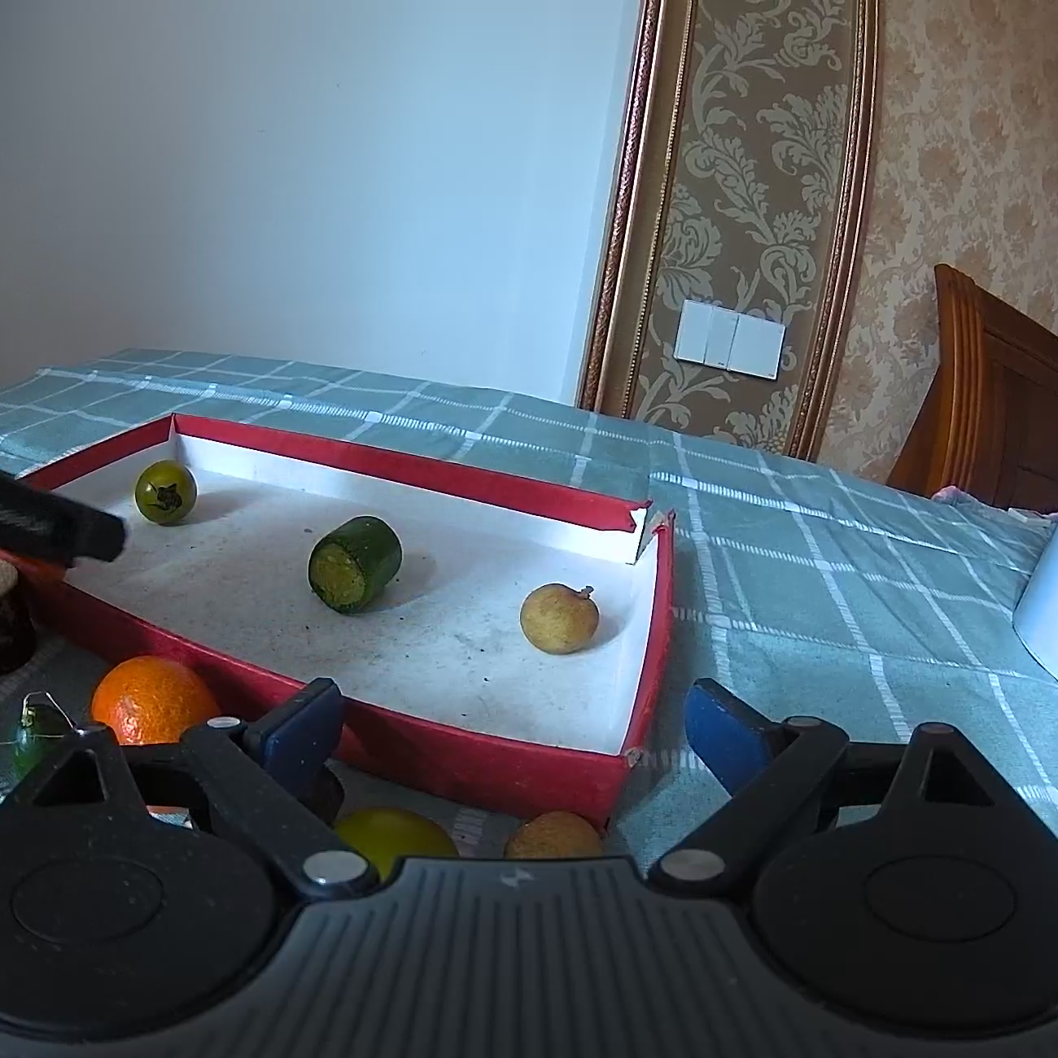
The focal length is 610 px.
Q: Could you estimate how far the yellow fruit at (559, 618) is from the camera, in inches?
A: Approximately 9.2 in
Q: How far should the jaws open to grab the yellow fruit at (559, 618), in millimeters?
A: Approximately 31 mm
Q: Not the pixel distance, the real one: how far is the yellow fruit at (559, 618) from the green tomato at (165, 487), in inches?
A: Approximately 8.0 in
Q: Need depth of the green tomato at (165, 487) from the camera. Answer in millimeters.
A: Approximately 268 mm
